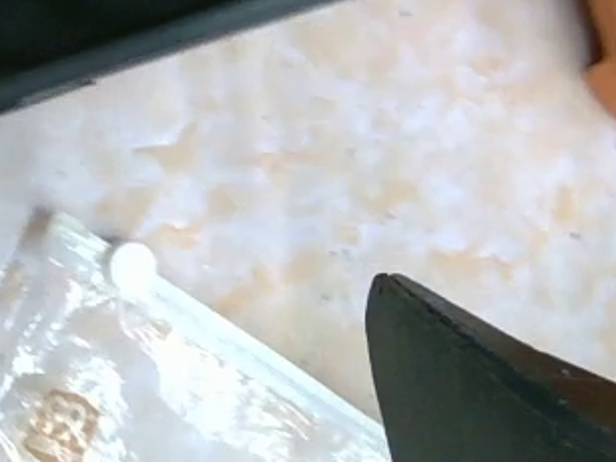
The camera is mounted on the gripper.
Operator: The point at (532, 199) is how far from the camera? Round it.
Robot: 0.42 metres.
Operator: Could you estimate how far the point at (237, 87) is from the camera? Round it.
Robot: 0.31 metres.
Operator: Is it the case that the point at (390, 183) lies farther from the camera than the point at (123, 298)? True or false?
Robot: True.
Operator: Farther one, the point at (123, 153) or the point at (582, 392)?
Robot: The point at (123, 153).
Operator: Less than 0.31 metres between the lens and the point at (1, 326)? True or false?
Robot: True.
